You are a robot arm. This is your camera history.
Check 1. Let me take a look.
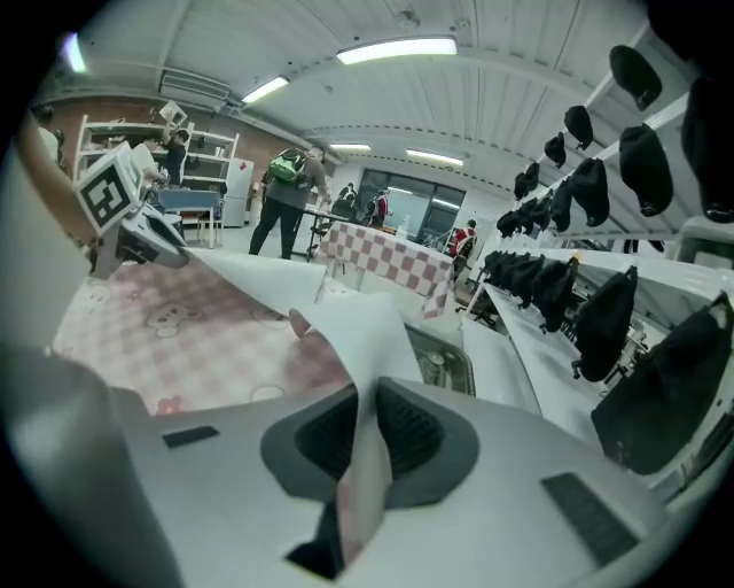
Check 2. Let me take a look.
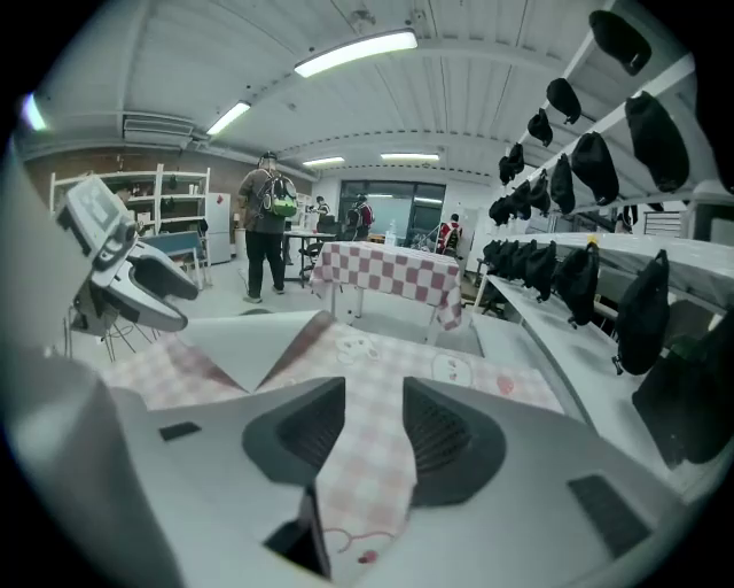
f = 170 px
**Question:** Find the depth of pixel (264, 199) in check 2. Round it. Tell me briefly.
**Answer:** Depth: 4 ft.

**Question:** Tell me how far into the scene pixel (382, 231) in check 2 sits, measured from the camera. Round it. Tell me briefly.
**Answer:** The camera is 16 ft from pixel (382, 231) in check 2.

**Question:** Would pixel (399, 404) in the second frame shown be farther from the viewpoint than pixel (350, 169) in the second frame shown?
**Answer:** No.

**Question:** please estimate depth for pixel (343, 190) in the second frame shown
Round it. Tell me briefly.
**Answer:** Looks like 16 ft.

